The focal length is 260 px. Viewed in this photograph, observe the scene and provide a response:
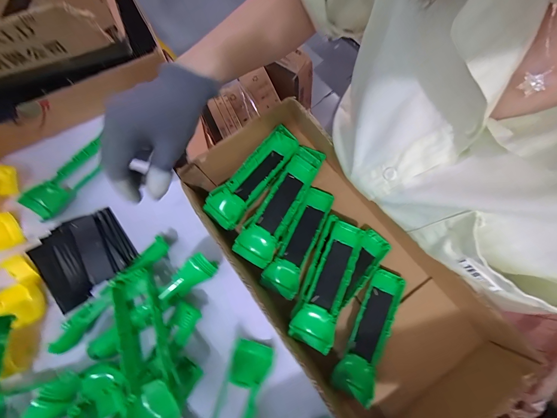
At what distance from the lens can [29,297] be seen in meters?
0.318

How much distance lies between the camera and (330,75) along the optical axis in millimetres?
1231

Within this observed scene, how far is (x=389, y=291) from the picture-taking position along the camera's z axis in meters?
0.358

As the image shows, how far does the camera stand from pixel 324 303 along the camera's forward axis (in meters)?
0.337

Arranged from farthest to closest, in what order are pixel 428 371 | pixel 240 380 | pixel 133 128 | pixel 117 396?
1. pixel 428 371
2. pixel 240 380
3. pixel 117 396
4. pixel 133 128

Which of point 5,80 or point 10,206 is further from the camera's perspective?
point 10,206

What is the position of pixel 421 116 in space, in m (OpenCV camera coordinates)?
(0.116, -0.075, 0.208)

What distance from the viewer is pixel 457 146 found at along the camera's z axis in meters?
0.191

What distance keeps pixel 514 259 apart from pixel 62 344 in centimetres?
43.6

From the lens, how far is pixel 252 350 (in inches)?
12.38

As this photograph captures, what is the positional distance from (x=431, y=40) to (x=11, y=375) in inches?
20.91

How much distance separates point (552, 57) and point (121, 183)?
31.9cm

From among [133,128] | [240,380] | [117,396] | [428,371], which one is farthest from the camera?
[428,371]

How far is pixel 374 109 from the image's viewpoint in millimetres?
229

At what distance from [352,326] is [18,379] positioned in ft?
1.347

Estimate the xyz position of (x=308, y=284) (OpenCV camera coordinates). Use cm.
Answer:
(4.1, 10.2, 34.8)

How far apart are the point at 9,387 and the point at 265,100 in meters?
0.728

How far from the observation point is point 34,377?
30.5 centimetres

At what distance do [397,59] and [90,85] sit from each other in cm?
38.7

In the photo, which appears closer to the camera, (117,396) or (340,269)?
(117,396)

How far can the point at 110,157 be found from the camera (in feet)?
0.762

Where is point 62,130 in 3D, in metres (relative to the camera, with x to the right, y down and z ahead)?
(-0.326, -0.118, 0.387)

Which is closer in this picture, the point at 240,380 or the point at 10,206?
the point at 240,380
